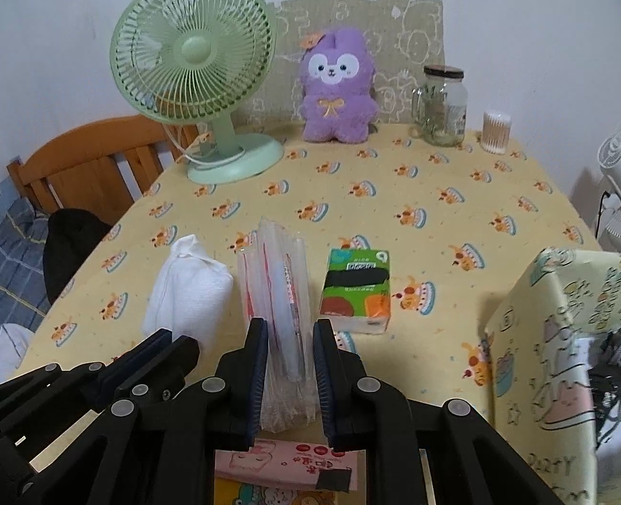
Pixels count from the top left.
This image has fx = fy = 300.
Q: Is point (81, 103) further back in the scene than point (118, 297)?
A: yes
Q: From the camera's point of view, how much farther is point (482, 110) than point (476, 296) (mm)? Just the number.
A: 270
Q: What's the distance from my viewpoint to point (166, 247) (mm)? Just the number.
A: 331
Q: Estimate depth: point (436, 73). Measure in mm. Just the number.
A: 390
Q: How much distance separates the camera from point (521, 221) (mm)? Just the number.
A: 299
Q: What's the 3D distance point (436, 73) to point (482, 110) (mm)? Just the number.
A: 197
